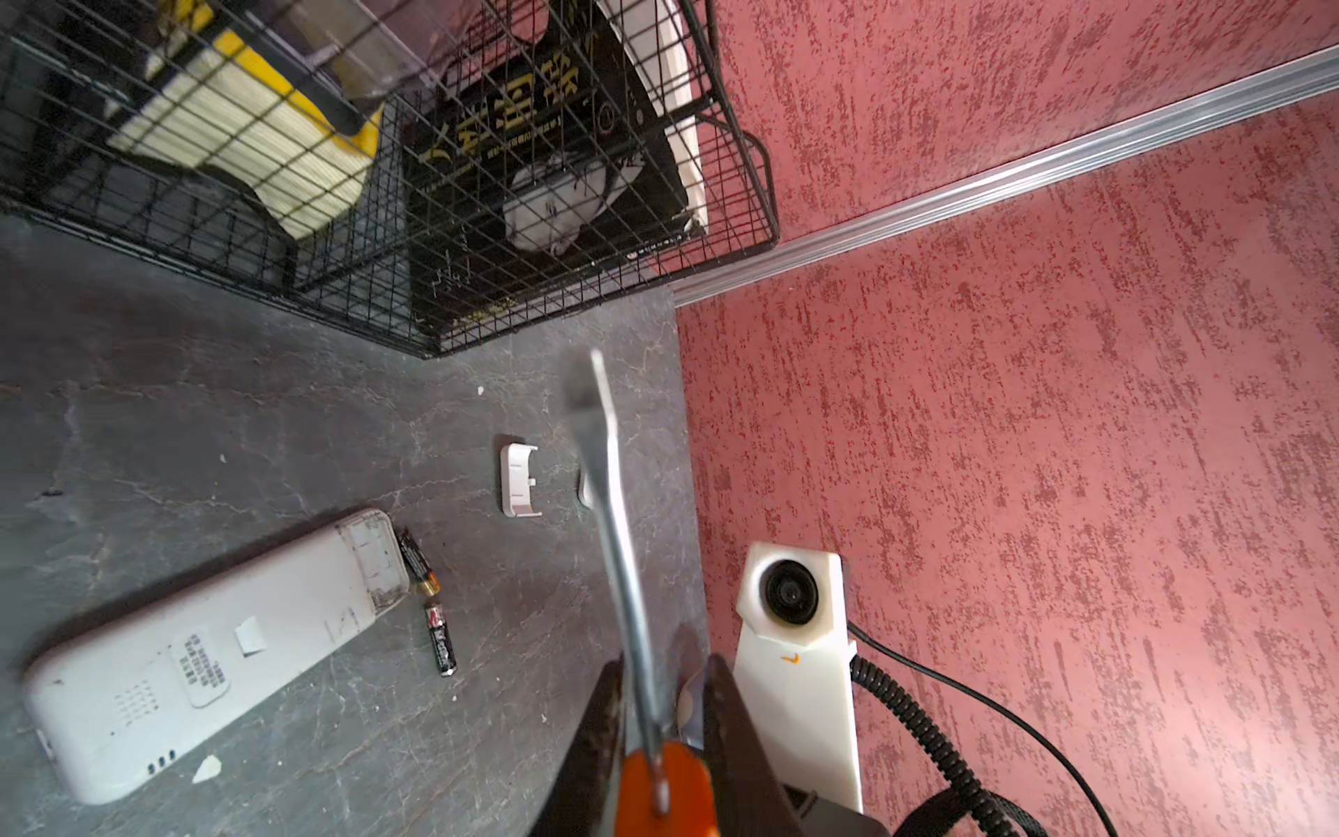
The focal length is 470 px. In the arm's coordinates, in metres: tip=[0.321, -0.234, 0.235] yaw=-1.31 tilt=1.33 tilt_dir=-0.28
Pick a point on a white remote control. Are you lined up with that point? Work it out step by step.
White remote control: pixel (210, 646)
Spot straight below the gripper: (142, 699)
Offset right in the image ≈ 0.013 m
Offset up in the image ≈ 0.018 m
Image right, in the arm's axes = (cos(yaw), sin(yaw)) = (cos(-1.31), sin(-1.31)) = (0.258, -0.966)
Image up, in the arm's axes = (-sin(yaw), cos(yaw)) = (0.966, 0.258)
Move = offset right × image right + offset up × image up = 0.013 × (0.258, -0.966) + 0.018 × (0.966, 0.258) = (0.021, -0.008) m
Goal = tip + move = (0.321, -0.234) + (0.021, -0.008) = (0.342, -0.242) m
Distance to move = √(0.021² + (-0.008)²) = 0.022 m
Lined up (within 0.02 m)? 0.022 ≥ 0.02, so no
